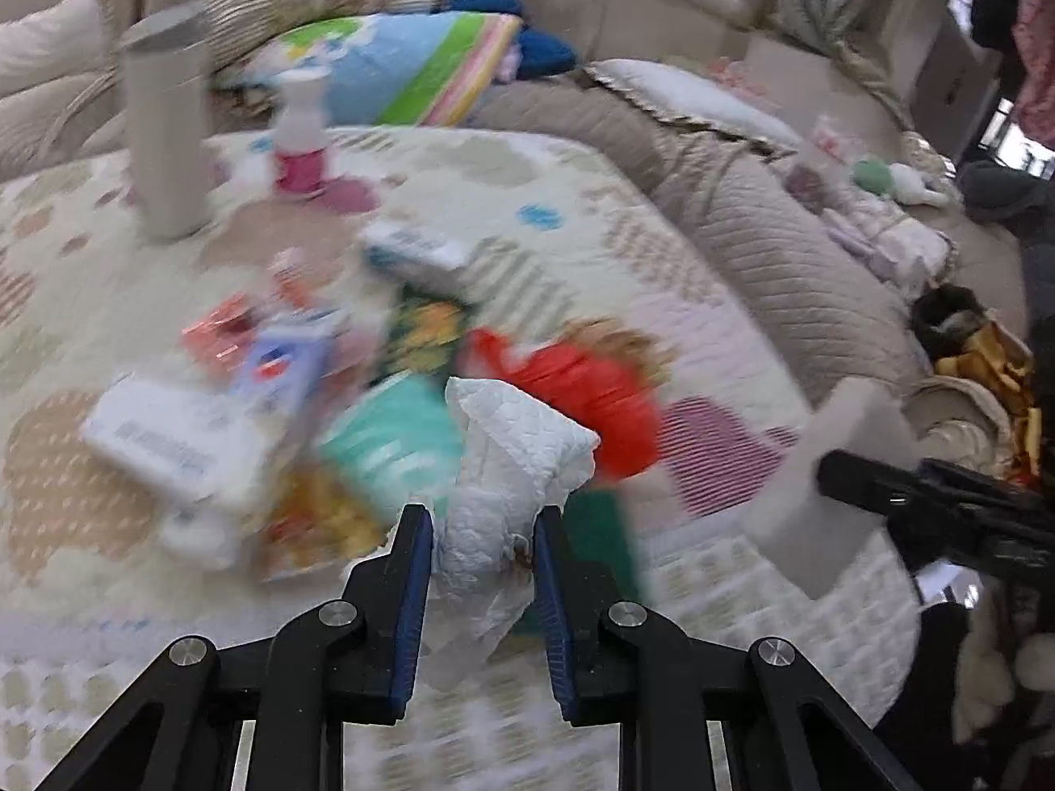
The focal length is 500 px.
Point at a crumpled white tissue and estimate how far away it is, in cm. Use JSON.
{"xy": [510, 464], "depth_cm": 12.2}
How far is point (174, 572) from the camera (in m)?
0.18
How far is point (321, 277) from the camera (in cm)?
31.5
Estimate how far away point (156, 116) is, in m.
0.23
